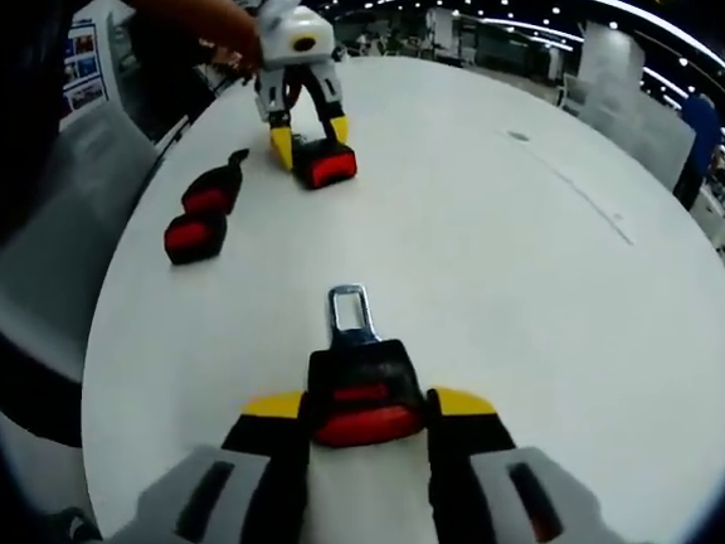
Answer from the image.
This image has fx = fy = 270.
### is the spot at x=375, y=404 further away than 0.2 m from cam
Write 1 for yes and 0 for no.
0

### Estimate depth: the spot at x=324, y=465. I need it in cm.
About 10.3 cm.

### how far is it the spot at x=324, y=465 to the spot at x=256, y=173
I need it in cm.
Approximately 29.1 cm.

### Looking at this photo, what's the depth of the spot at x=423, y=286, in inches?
Around 6.7 in.

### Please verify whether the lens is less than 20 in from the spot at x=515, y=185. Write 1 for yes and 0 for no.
1

